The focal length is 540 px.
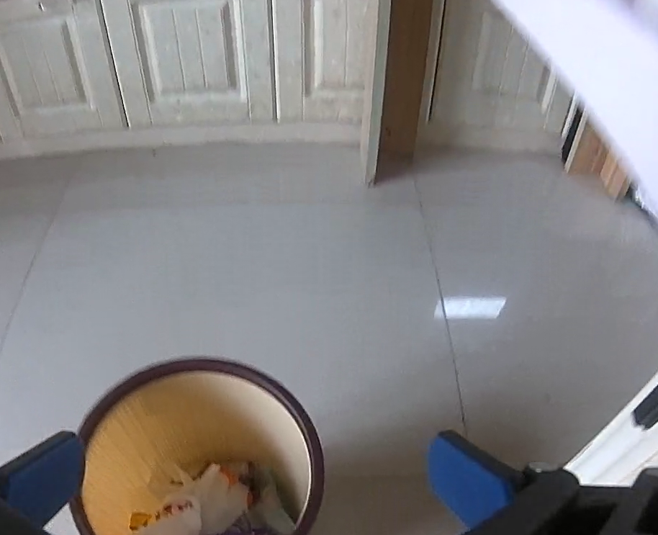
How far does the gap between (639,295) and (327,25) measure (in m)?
0.833

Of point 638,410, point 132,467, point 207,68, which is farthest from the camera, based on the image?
point 207,68

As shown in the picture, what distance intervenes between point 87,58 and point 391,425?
956mm

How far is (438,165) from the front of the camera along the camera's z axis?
1.205 m

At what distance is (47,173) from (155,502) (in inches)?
35.03

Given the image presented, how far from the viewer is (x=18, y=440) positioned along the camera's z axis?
0.709 metres

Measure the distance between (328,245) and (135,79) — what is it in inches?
22.17

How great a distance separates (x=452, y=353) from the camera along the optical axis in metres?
0.865

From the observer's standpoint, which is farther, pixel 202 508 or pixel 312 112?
pixel 312 112

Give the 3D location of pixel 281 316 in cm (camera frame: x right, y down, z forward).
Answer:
(-8.0, 8.2, 90.0)

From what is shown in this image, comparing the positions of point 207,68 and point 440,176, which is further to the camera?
point 440,176

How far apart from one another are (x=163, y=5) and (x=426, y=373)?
0.852m

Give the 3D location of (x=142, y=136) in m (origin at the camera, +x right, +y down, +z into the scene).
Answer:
(-0.432, -0.316, 1.190)

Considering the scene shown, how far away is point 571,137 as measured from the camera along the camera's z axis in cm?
118.8

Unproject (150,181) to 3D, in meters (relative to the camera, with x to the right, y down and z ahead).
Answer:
(-0.391, -0.194, 1.135)

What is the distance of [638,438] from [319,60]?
0.956m

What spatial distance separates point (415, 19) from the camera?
928 millimetres

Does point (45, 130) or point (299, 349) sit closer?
point (299, 349)

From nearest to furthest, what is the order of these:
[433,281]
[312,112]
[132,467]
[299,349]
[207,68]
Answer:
1. [132,467]
2. [299,349]
3. [433,281]
4. [207,68]
5. [312,112]

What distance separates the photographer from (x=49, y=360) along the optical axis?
812mm

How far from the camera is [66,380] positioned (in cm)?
78.9

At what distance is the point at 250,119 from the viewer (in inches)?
46.37

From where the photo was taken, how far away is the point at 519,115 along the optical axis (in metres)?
1.179
